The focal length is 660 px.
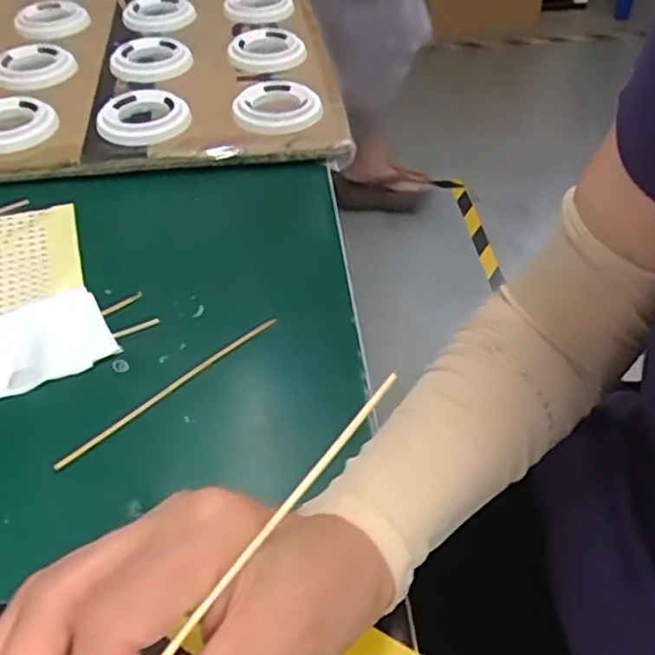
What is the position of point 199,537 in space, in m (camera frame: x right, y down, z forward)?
(-0.035, 0.058, 0.184)

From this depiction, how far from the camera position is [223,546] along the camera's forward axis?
186 mm

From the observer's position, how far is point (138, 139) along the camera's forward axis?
51.7 cm

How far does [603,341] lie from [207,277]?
0.383m

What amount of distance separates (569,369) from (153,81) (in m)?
0.466

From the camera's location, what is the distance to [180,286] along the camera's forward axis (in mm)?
602

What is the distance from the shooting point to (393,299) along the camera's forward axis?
1.998m

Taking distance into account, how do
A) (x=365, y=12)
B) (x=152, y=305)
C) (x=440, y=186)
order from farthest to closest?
(x=440, y=186)
(x=365, y=12)
(x=152, y=305)

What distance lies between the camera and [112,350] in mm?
377

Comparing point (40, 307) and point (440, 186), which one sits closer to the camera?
point (40, 307)

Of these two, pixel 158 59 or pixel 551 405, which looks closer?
pixel 551 405

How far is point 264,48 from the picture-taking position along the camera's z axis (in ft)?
2.083

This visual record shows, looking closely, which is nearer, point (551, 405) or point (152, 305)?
point (551, 405)

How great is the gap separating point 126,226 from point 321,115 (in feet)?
0.586

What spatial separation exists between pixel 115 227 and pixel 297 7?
37.1 centimetres

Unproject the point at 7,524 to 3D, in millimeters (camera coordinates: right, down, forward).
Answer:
(-147, 90, 304)

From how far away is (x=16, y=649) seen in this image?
0.557 ft

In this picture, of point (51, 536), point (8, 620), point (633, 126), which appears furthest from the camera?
point (51, 536)

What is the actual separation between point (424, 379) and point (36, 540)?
198 millimetres

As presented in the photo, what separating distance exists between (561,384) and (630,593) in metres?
0.120

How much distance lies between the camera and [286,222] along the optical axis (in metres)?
0.642

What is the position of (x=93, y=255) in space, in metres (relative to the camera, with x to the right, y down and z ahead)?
(-0.180, -0.056, 0.511)

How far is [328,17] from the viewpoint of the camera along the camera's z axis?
3.897 ft
